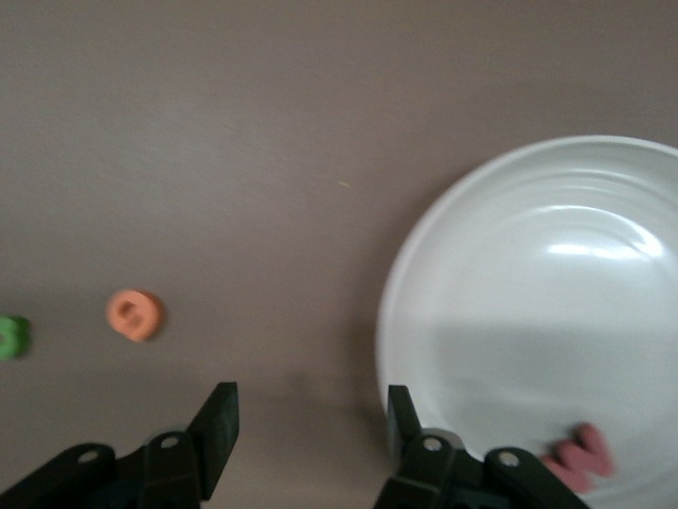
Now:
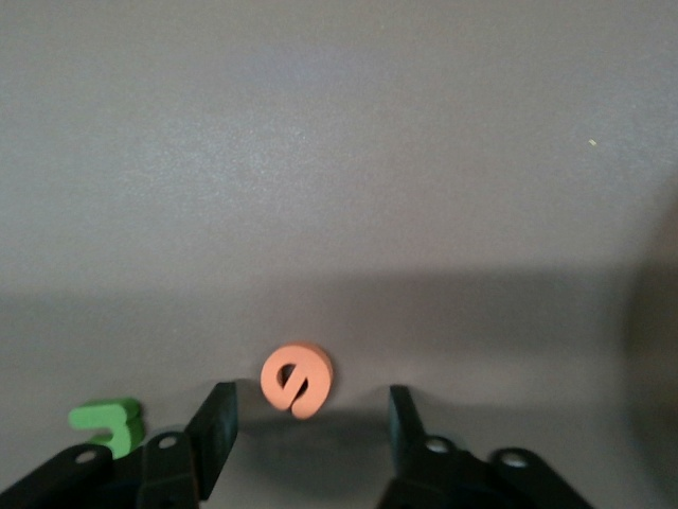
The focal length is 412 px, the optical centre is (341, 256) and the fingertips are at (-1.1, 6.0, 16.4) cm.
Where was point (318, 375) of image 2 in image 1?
[148, 314]
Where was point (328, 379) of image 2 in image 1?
[155, 317]
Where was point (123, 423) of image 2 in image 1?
[12, 332]
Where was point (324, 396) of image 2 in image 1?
[151, 328]
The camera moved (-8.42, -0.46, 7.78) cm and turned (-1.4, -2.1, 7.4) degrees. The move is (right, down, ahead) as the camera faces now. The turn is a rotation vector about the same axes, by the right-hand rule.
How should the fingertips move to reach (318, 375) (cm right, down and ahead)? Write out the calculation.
Same point in image 1: (148, 314)
Lens distortion: small
Corrected for the turn = (148, 314) rotated by (1.4, 2.1, -7.4) degrees = (175, 326)
Parallax in x = 175 - 318 = -143 px
Pixels from centre = 175 - 341 = -166 px
Depth = (focal length * move right - pixels from centre * move ahead) / parallax = (412 * (-8.42) - (-166) * 7.78) / (-143) = (-3469.04 - (-1291.48)) / (-143) = -2177.56 / (-143) = 15.2 cm
Right of the camera = (x - centre x) * depth / focal length = (318 - 341) * 15.2 / 412 = -0.8 cm
Down from the camera = (y - centre y) * depth / focal length = (375 - 256) * 15.2 / 412 = 4.4 cm
Offset = (right, down, depth) - fingertips = (-0.8, 4.4, 15.2) - (-1.1, 6.0, 16.4) = (0.3, -1.6, -1.2) cm
Would the fingertips close on that exact spot? maybe
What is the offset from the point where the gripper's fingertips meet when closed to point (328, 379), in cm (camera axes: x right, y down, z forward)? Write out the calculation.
Same point in image 1: (155, 317)
Lens distortion: small
Corrected for the turn = (155, 317) rotated by (1.4, 2.1, -7.4) degrees = (182, 328)
Parallax in x = 182 - 328 = -146 px
Pixels from centre = 182 - 341 = -159 px
Depth = (focal length * move right - pixels from centre * move ahead) / parallax = (412 * (-8.42) - (-159) * 7.78) / (-146) = (-3469.04 - (-1237.02)) / (-146) = -2232.02 / (-146) = 15.3 cm
Right of the camera = (x - centre x) * depth / focal length = (328 - 341) * 15.3 / 412 = -0.5 cm
Down from the camera = (y - centre y) * depth / focal length = (379 - 256) * 15.3 / 412 = 4.6 cm
Offset = (right, down, depth) - fingertips = (-0.5, 4.6, 15.3) - (-1.1, 6.0, 16.4) = (0.6, -1.4, -1.1) cm
Would the fingertips close on that exact spot? maybe
